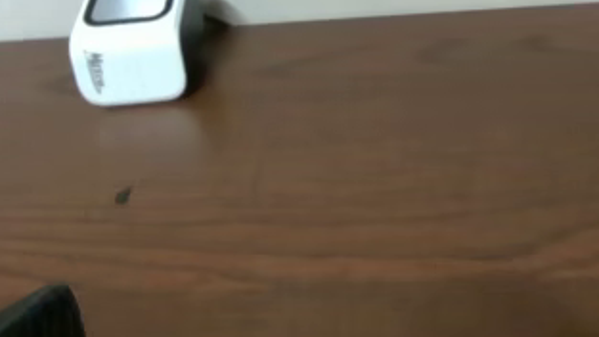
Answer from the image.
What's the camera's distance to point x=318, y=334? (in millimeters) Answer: 306
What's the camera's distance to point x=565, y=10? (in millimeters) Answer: 553
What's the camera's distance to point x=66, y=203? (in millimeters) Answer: 429
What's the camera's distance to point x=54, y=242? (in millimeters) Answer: 397
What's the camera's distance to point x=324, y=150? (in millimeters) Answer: 429
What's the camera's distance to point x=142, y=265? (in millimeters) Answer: 368
